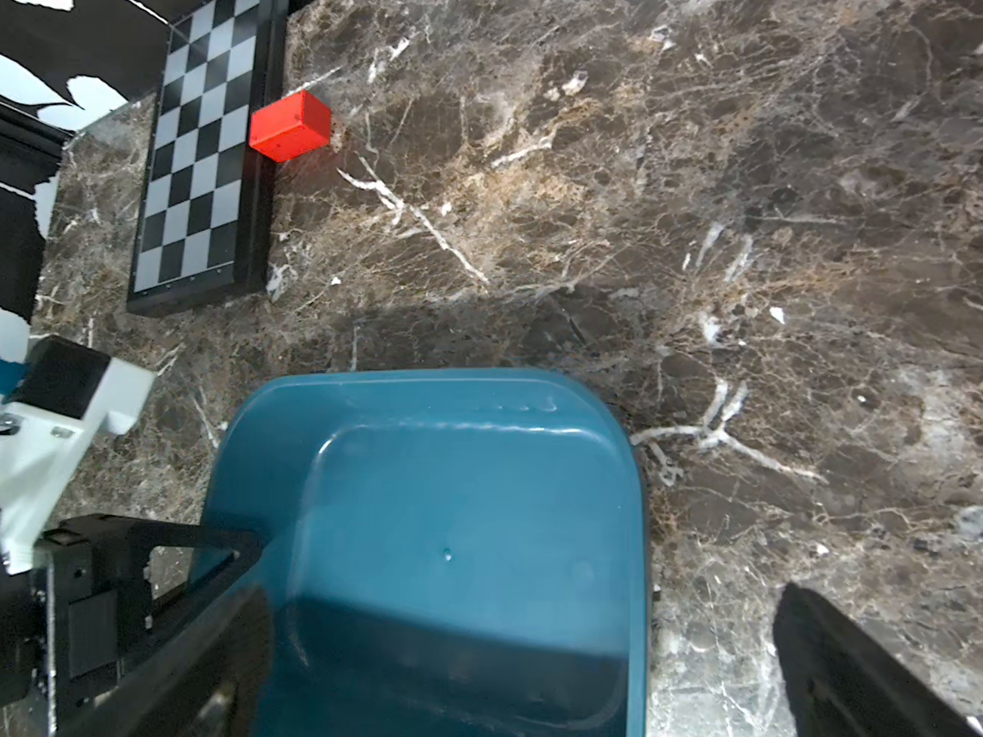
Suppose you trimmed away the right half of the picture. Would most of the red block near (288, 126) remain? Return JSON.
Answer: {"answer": "yes"}
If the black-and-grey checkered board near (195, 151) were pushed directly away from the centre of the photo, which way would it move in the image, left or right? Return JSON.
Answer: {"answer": "left"}
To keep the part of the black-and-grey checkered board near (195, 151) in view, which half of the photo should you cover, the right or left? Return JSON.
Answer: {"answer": "right"}
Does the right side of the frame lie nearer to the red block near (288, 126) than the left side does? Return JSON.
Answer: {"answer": "no"}
